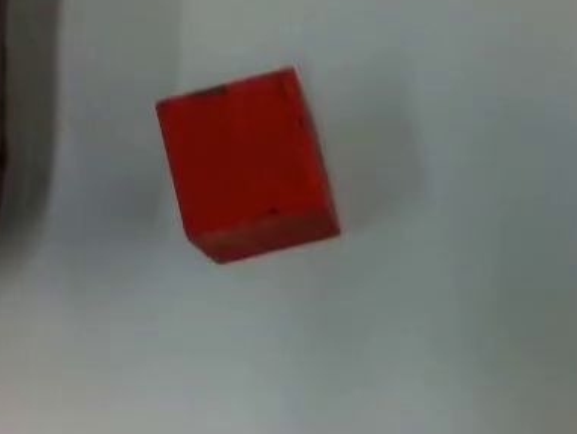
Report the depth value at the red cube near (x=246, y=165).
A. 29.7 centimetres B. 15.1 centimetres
A.
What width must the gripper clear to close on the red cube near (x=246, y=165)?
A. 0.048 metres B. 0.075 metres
A.
